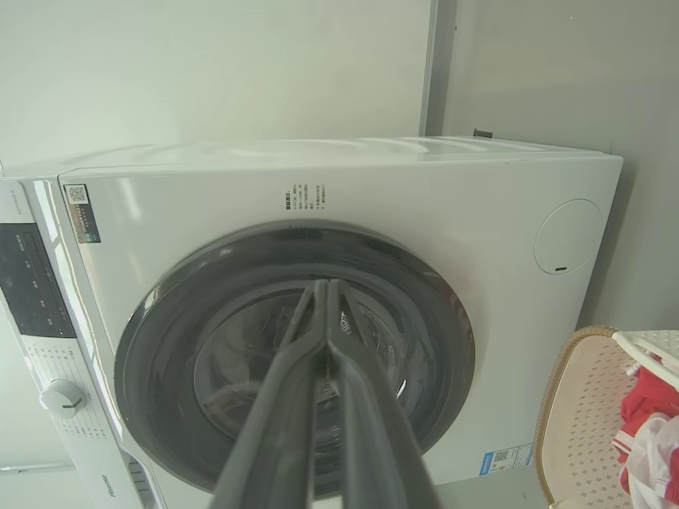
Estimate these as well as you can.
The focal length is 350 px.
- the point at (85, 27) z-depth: 86 cm
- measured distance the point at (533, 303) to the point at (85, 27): 115 cm
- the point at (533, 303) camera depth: 50 cm
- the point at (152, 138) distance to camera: 97 cm
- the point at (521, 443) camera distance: 61 cm
